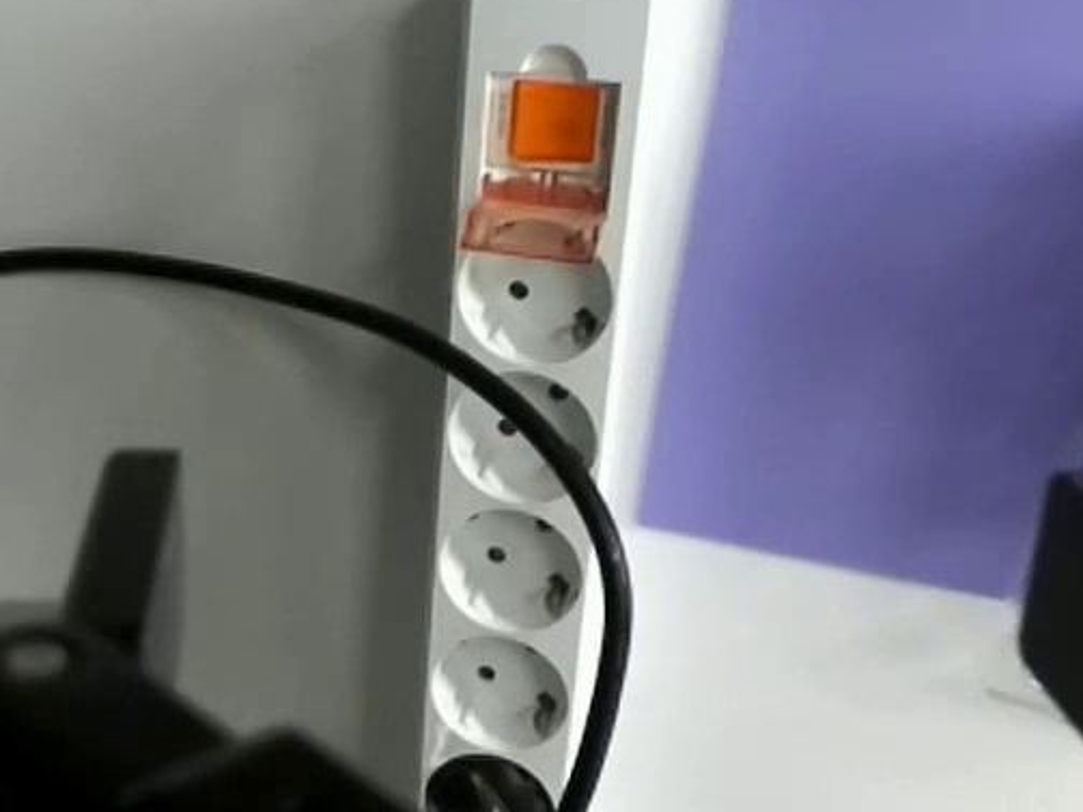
[request] Could you tell me the width of the socket? Round it. Don't use digits.
[reply] four centimetres
[request] The plug @ column 487, row 806 and the socket @ column 513, row 574: distance? Round it. Don't use digits.
[reply] nine centimetres
